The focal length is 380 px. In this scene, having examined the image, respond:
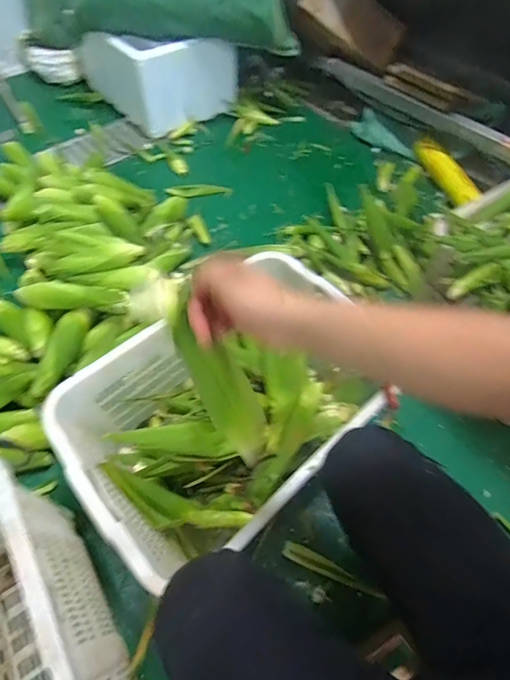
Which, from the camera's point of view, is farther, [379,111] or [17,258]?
[379,111]

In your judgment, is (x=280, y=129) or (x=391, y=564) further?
(x=280, y=129)

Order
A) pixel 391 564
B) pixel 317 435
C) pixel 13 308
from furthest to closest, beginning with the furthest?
pixel 13 308 → pixel 317 435 → pixel 391 564

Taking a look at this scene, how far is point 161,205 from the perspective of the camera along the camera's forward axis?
127.3 cm

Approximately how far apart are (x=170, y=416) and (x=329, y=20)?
1.637m

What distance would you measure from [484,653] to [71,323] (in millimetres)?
984

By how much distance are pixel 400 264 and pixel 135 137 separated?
122.1 centimetres

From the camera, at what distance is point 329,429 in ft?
2.372

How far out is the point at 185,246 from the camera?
129.5 cm

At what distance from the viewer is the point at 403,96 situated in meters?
1.469

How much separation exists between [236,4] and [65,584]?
5.943 feet

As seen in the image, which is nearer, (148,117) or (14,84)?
(148,117)

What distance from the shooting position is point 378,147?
1.652 metres

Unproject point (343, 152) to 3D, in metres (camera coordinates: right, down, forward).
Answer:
(0.364, -0.774, 1.571)

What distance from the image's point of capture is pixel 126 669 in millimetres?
638

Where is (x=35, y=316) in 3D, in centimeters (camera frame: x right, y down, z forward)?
(-59.3, -6.3, 102.7)

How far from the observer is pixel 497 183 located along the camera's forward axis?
56.92 inches

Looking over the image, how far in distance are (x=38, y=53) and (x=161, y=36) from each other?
718 millimetres

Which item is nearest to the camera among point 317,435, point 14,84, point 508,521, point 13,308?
point 317,435

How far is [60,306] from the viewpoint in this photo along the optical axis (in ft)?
3.275

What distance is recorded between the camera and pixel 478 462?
0.917m

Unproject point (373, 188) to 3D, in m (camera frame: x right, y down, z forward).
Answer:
(0.466, -0.594, 1.495)

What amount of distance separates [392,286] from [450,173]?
550 mm
